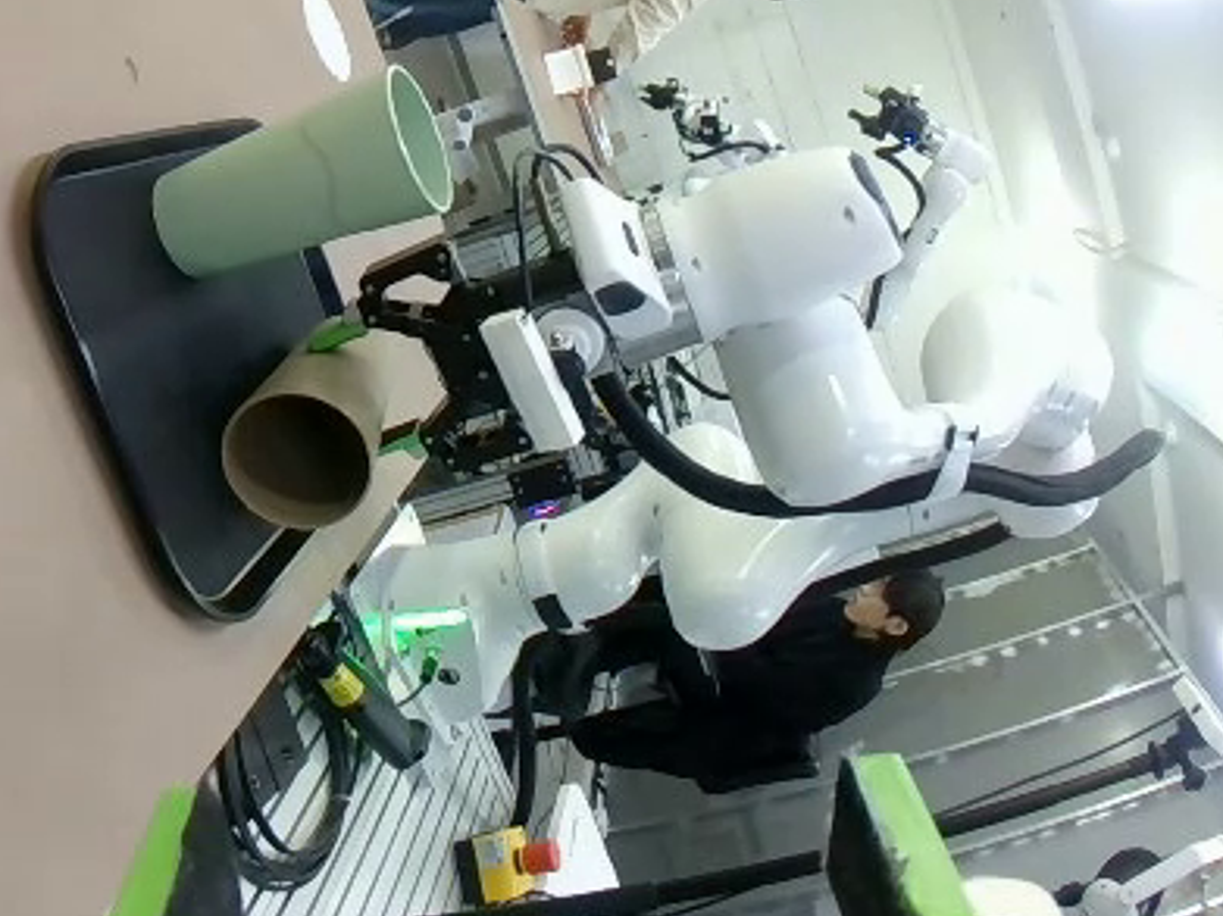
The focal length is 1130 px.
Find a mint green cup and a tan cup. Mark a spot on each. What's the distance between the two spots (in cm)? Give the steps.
Mint green cup: pixel (355, 164), depth ≈ 58.4 cm
Tan cup: pixel (298, 445), depth ≈ 67.7 cm
Difference in the image plane ≈ 15.9 cm
Depth difference = 67.7 - 58.4 = 9.3 cm
Total distance = sqrt(difference in the image plane^2 + depth difference^2) = sqrt(15.9^2 + 9.3^2) = 18.4 cm
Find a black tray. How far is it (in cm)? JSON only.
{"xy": [167, 351], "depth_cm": 60.8}
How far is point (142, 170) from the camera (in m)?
0.63
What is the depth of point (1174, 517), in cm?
385.0
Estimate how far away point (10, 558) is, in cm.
44.1
